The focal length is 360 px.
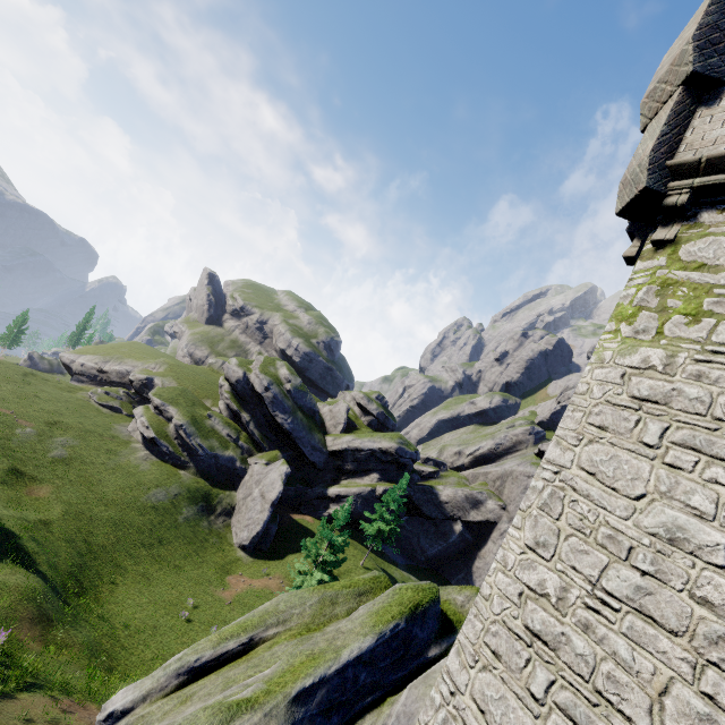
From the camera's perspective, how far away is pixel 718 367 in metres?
4.82

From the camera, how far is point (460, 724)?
5.12 metres

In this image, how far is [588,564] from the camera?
4.88 m

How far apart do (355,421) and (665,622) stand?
50.1m

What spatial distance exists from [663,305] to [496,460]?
58794 millimetres

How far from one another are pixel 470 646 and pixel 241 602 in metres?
30.4

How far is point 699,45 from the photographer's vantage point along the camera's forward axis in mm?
6141

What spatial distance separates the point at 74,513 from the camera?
2847cm

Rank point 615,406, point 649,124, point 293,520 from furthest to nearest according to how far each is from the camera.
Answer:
point 293,520 > point 649,124 > point 615,406

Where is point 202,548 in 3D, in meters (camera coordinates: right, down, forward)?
(-14.92, 17.35, 33.75)

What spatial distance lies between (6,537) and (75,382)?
38671 millimetres

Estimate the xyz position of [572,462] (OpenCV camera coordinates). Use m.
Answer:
(3.22, 1.54, 5.56)

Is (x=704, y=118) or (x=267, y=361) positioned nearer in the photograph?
(x=704, y=118)

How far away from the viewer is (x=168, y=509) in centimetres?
3456

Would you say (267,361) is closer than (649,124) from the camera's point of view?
No

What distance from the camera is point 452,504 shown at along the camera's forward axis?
47.3 m

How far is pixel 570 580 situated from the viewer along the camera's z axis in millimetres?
4949

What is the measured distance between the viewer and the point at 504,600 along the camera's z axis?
213 inches

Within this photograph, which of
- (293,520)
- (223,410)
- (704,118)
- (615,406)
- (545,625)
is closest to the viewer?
(545,625)

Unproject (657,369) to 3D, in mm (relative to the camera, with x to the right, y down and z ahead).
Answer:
(4312, 108, 5297)

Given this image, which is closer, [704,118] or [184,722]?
[704,118]

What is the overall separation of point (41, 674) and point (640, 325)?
83.0 ft

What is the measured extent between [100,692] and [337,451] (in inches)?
1243
